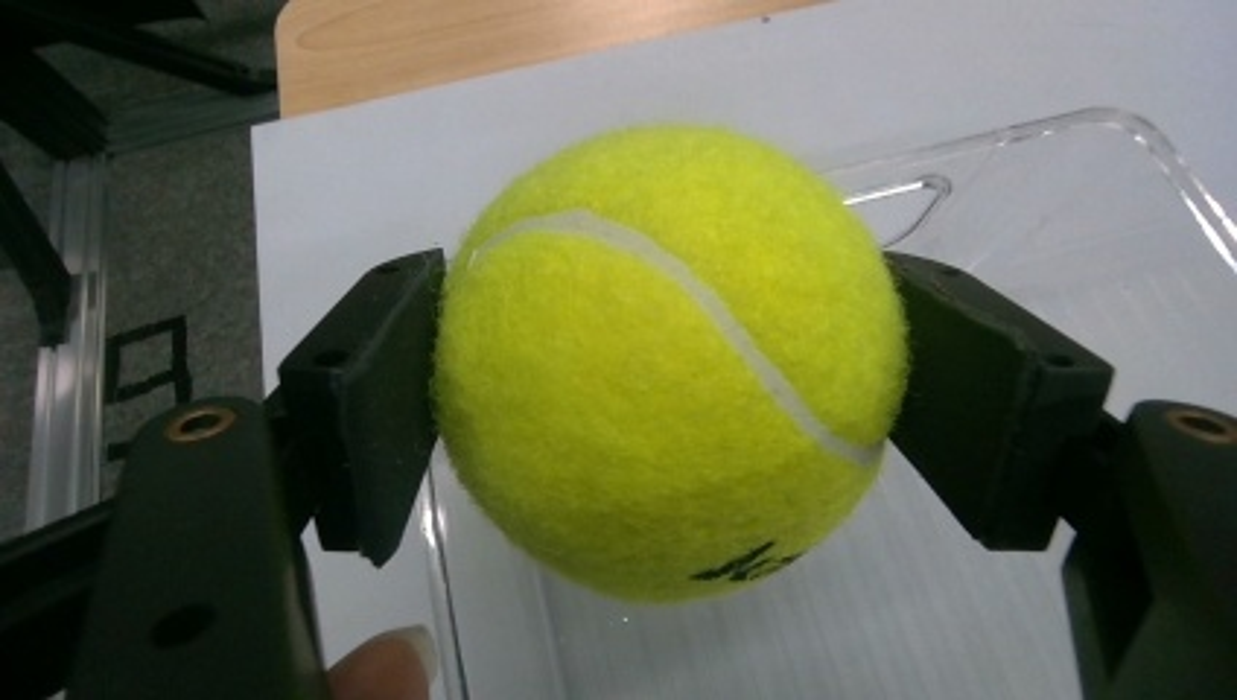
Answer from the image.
- camera depth of the tennis ball: 8 cm
- required jaw opening for the tennis ball: 7 cm
